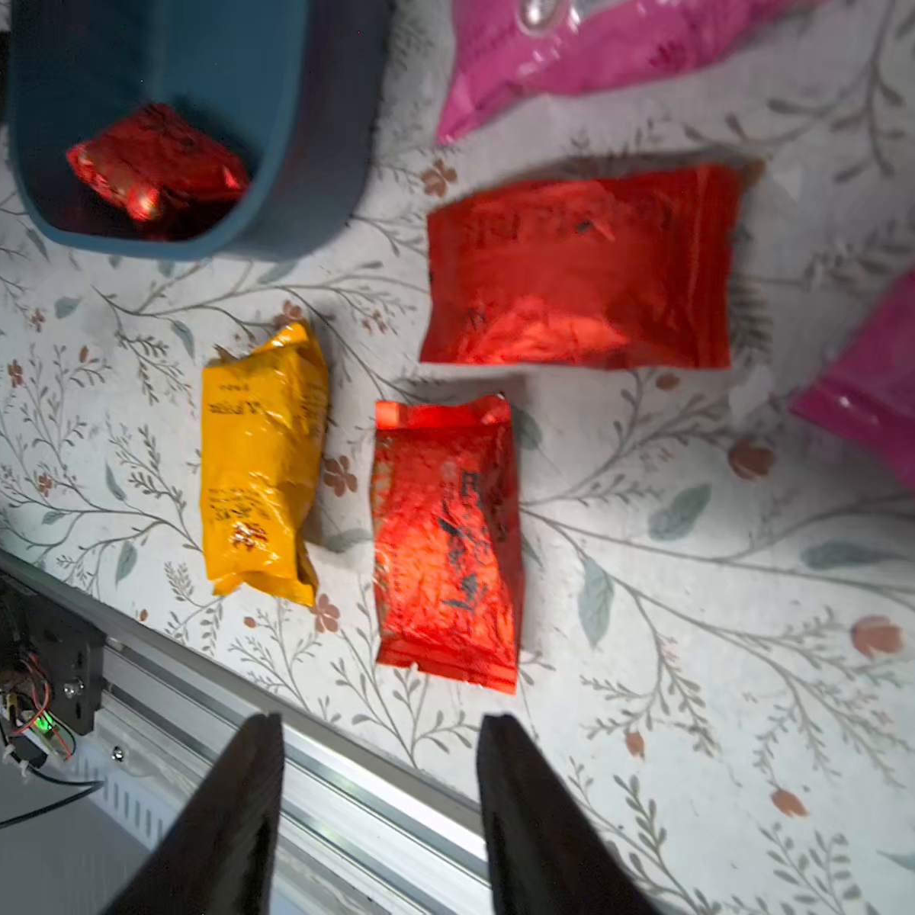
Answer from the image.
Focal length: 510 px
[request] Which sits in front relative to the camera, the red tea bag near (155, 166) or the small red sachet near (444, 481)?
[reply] The small red sachet
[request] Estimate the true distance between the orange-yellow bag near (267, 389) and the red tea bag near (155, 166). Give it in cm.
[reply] Approximately 10.3 cm
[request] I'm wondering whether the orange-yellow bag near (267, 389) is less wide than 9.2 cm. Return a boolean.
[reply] True
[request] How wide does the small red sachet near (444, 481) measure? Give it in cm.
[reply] Approximately 5.4 cm
